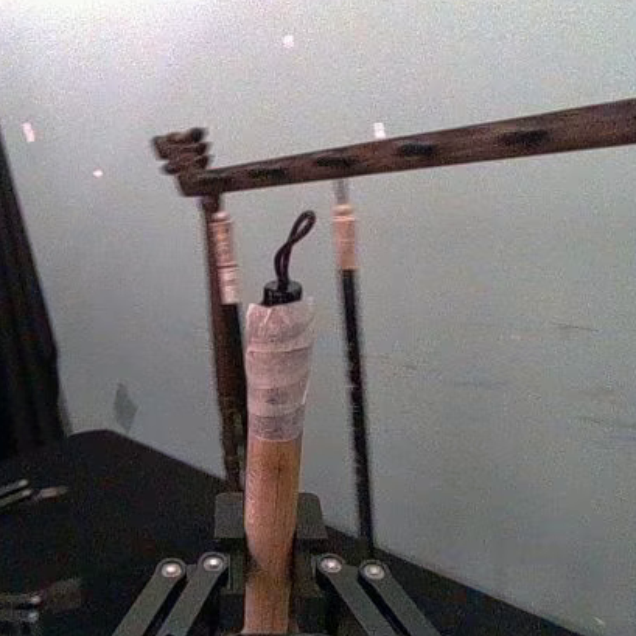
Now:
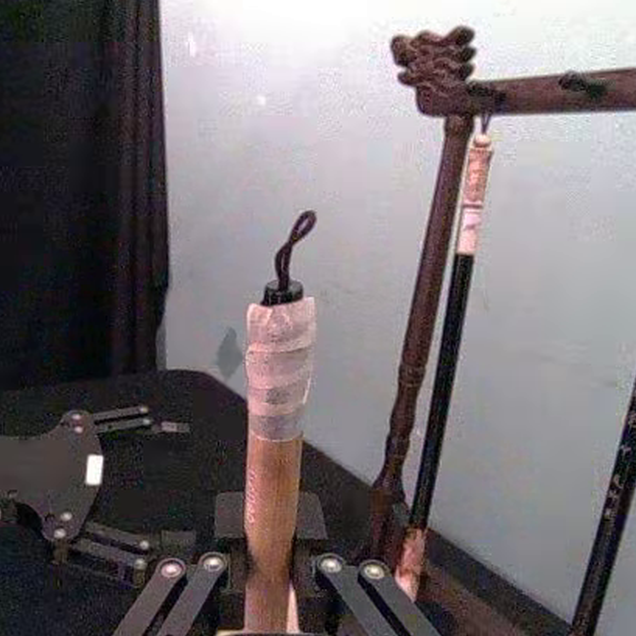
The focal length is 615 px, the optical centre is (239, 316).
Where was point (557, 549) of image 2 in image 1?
[408, 514]
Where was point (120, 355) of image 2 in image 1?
[23, 432]
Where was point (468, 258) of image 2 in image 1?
[234, 306]
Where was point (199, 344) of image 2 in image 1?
[96, 404]
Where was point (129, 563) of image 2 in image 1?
[24, 619]
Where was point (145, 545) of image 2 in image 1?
[36, 600]
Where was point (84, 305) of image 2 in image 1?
out of view
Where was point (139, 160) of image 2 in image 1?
[2, 246]
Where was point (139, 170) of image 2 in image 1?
[4, 254]
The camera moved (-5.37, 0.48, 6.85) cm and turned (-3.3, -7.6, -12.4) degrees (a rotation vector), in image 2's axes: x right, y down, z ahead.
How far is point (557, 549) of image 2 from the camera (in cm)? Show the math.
Same point in image 1: (408, 514)
Lens distortion: small
Corrected for the turn = (408, 514) rotated by (3.3, 7.6, 12.4) degrees = (450, 524)
Disparity in x = 450 − 557 = -107 px
Pixels from centre = 450 − 239 = 211 px
Depth = (focal length × move right − pixels from centre × move ahead) ÷ disparity = (615 × (-5.37) − 211 × 6.85) ÷ (-107) = (-3302.55 − 1445.35) ÷ (-107) = -4747.9 ÷ (-107) = 44.4 cm
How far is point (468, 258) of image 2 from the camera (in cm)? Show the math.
Same point in image 1: (234, 306)
Lens distortion: small
Corrected for the turn = (234, 306) rotated by (3.3, 7.6, 12.4) degrees = (322, 279)
Disparity in x = 322 − 468 = -146 px
Pixels from centre = 322 − 239 = 83 px
Depth = (focal length × move right − pixels from centre × move ahead) ÷ disparity = (615 × (-5.37) − 83 × 6.85) ÷ (-146) = (-3302.55 − 568.55) ÷ (-146) = -3871.1 ÷ (-146) = 26.5 cm
